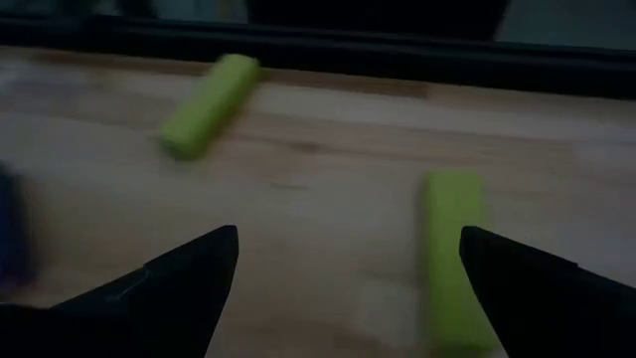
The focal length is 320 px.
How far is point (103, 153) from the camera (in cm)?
18.9
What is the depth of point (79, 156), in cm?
18.9
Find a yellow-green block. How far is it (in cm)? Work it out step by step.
Pixel: (197, 122)
Opposite edges: (195, 90), (228, 119)
Apparent span = √((228 - 195)² + (119 - 90)²) = 44 px
True span ≈ 2.5 cm
Distance = focal length · true span / apparent span = 320 · 2.5 / 44 = 18.2 cm
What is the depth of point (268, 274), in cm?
14.3
